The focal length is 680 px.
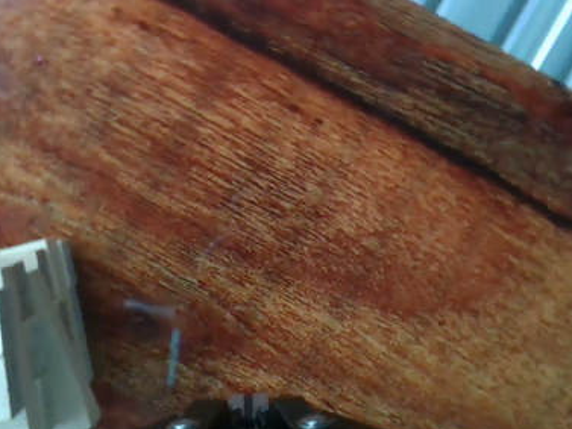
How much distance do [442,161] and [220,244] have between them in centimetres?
12.6

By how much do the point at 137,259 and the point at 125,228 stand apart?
18 mm

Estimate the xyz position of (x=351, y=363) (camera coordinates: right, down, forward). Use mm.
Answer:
(35, 80, 367)

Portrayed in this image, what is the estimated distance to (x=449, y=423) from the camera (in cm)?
37.0

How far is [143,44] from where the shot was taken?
1.179 feet

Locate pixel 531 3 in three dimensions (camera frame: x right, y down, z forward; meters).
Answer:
(0.131, -0.112, 0.373)

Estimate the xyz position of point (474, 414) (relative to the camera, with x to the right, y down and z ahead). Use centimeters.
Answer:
(10.0, 10.7, 37.1)

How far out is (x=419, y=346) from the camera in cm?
36.9

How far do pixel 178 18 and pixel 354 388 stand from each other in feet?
0.714

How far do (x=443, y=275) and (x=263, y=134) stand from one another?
0.122m

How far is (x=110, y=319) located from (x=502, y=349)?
210 mm

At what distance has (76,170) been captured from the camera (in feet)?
1.175

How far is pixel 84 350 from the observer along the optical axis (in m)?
0.348

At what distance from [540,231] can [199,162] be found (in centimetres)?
18.6

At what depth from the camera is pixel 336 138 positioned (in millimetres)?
366

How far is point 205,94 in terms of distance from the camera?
36.1 centimetres

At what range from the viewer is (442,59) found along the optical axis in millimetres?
368

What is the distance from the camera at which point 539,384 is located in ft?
1.223
